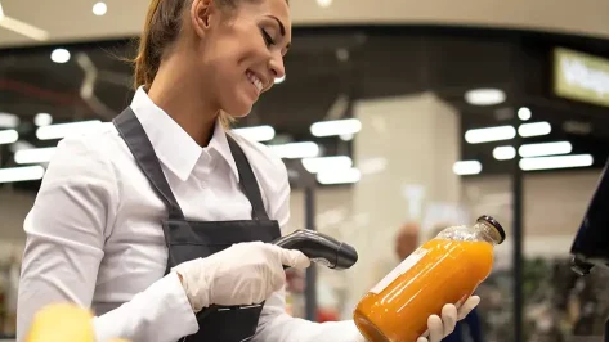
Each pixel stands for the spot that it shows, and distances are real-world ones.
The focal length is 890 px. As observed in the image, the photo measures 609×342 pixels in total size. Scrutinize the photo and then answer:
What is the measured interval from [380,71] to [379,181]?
91cm

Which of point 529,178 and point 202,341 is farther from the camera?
point 529,178

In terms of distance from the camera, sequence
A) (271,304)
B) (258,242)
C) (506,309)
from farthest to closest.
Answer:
(506,309)
(271,304)
(258,242)

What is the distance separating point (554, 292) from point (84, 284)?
6427mm

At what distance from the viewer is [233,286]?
115cm

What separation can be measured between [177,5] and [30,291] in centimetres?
54

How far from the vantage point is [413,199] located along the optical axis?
7181 millimetres

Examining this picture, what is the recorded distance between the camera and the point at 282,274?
1200 millimetres

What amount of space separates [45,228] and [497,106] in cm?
625

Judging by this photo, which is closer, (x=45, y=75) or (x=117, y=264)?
(x=117, y=264)

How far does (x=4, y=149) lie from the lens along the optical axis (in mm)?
7829

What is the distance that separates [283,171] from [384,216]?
5.67 metres

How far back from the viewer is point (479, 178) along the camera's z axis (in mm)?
7153

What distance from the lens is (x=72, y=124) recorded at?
7.74m

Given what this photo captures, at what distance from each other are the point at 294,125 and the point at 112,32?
1.66 meters

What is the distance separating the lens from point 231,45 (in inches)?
53.7

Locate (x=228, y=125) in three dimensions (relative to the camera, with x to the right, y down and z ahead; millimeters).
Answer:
(-141, -85, 1657)

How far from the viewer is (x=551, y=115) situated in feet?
23.7

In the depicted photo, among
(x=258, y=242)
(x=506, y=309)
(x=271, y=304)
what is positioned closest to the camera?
(x=258, y=242)

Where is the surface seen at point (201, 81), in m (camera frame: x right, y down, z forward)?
(-0.16, -0.14, 1.41)

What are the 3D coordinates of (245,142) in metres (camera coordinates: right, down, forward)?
(-0.10, -0.05, 1.57)

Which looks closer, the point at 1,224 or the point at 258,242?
the point at 258,242

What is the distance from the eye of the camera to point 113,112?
7.79 metres
